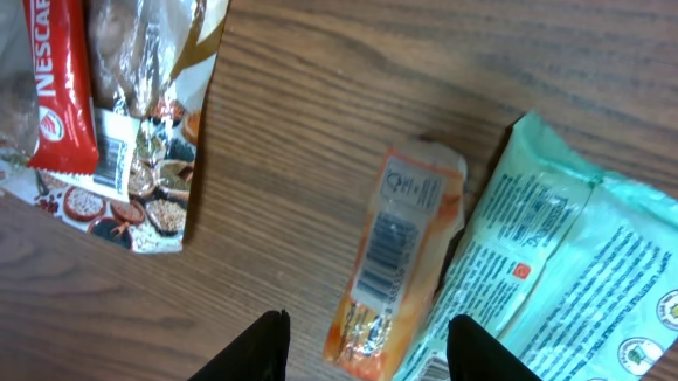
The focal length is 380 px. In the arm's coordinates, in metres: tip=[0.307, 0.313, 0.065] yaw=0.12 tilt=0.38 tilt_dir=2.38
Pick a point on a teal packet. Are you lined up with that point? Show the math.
Teal packet: at (588, 270)
Where the gripper would land: (385, 303)
Offset right in the picture ≈ 0.062 m
Offset up in the picture ≈ 0.006 m
Picture right, in the arm's axes = (cos(yaw), sin(yaw)) = (cos(0.12), sin(0.12)) = (0.993, 0.120)
Picture up, in the arm's axes = (-sin(yaw), cos(yaw)) = (-0.120, 0.993)
Move = offset right · picture right + offset up · picture up = 0.062 · (0.993, 0.120) + 0.006 · (-0.120, 0.993) = (0.061, 0.013) m
Goal = tip + move = (0.307, 0.313) + (0.061, 0.013) = (0.368, 0.326) m
Distance to move = √(0.061² + 0.013²) = 0.062 m
Lined up (within 0.02 m)? 0.062 ≥ 0.02, so no
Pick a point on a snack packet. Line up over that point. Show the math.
Snack packet: at (414, 214)
Where the gripper would land: (385, 303)
Offset right in the picture ≈ 0.008 m
Offset up in the picture ≈ 0.027 m
Picture right, in the arm's axes = (cos(yaw), sin(yaw)) = (cos(0.12), sin(0.12)) = (0.993, 0.120)
Picture up, in the arm's axes = (-sin(yaw), cos(yaw)) = (-0.120, 0.993)
Move = offset right · picture right + offset up · picture up = 0.008 · (0.993, 0.120) + 0.027 · (-0.120, 0.993) = (0.005, 0.028) m
Goal = tip + move = (0.307, 0.313) + (0.005, 0.028) = (0.312, 0.341) m
Distance to move = √(0.005² + 0.028²) = 0.028 m
Lined up before the move (within 0.02 m)? 0.028 ≥ 0.02, so no
